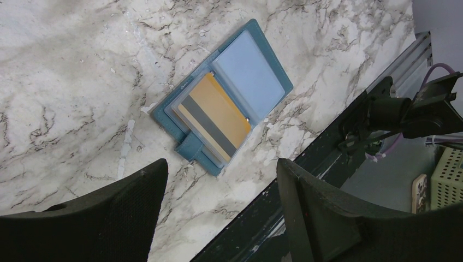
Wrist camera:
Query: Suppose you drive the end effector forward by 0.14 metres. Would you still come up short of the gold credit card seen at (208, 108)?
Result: No.
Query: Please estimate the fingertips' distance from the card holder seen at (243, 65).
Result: It's 155 millimetres.
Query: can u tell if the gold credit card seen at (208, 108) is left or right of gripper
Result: For the gold credit card seen at (208, 108), it's left.
